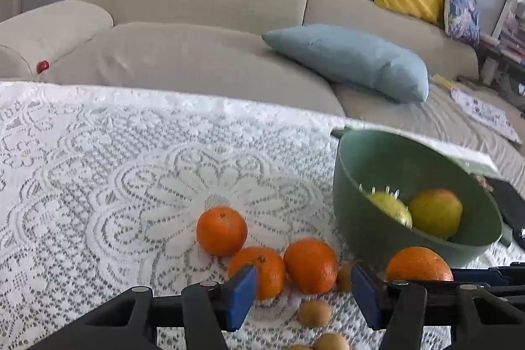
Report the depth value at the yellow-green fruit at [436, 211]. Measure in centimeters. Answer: About 32.9 cm
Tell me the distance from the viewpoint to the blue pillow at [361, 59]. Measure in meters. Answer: About 0.717 m
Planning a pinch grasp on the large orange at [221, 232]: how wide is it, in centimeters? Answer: About 4.2 cm
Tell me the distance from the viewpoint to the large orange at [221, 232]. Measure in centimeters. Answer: About 24.2 cm
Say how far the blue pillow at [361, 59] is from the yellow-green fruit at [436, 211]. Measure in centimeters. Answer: About 52.5 cm
